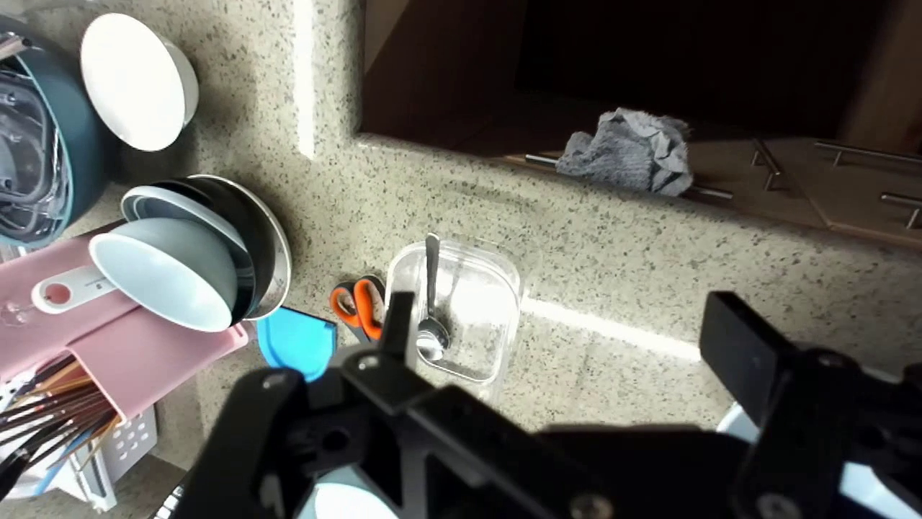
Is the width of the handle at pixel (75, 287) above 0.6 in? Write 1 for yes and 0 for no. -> 1
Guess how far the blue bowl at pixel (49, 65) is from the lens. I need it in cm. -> 53 cm
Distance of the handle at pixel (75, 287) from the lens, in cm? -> 54 cm
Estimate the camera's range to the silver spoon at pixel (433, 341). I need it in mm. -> 558 mm
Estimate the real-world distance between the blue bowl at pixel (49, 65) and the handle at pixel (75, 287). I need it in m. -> 0.22 m
